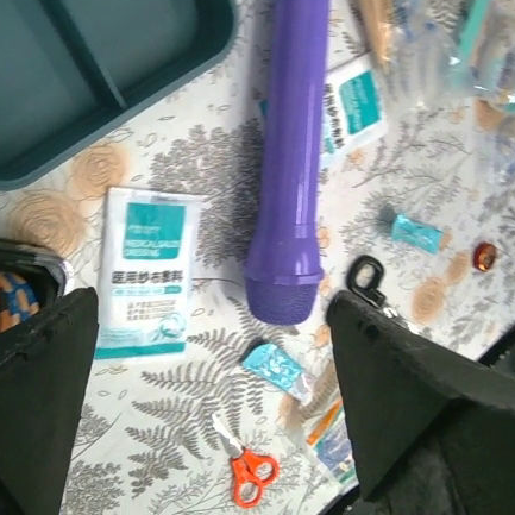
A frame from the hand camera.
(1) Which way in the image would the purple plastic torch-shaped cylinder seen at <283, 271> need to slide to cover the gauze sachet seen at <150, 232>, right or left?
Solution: left
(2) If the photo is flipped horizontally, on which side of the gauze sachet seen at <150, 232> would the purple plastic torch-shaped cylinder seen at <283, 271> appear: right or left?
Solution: left
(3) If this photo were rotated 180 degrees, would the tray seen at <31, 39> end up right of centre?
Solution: yes
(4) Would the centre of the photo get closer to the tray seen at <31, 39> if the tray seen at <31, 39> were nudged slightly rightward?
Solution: yes
